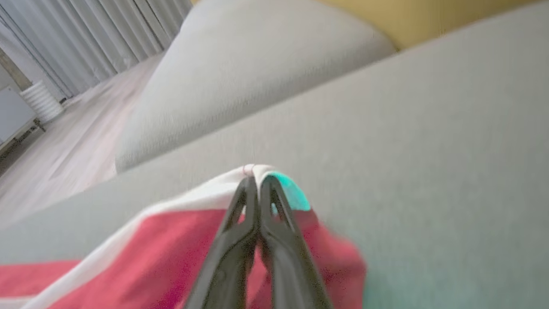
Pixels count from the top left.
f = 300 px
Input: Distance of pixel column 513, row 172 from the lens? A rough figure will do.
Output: About 16 centimetres
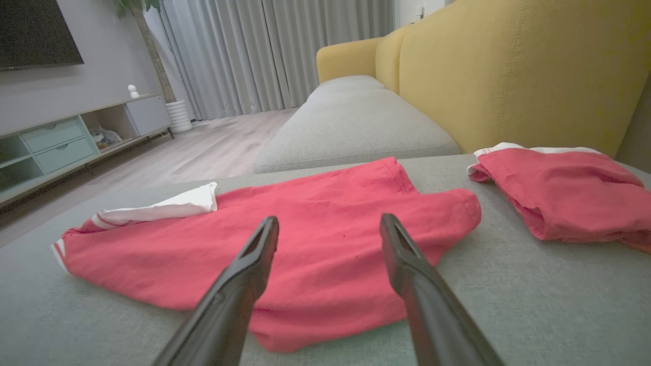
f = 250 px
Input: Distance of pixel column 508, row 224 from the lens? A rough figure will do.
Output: About 26 centimetres
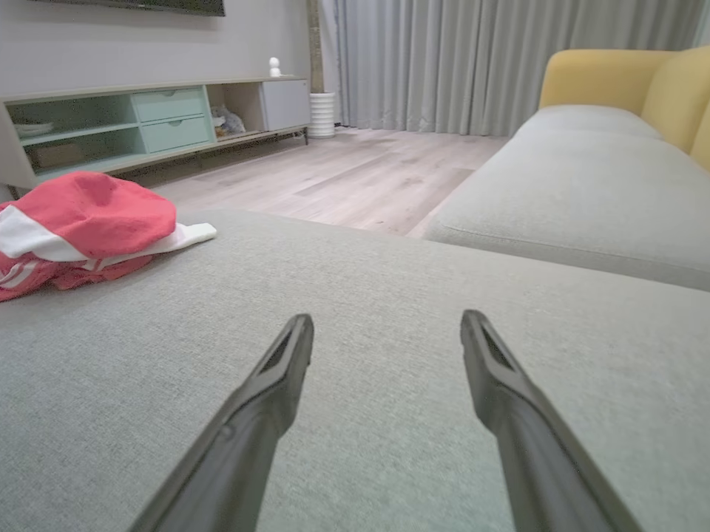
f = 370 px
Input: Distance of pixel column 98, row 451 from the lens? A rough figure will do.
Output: About 20 centimetres
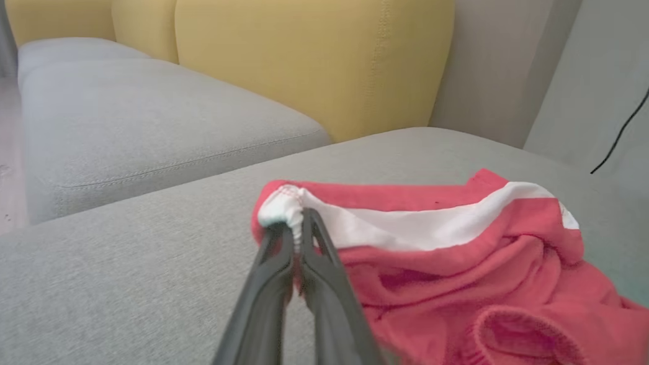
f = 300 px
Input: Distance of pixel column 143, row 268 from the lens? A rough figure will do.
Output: About 21 centimetres
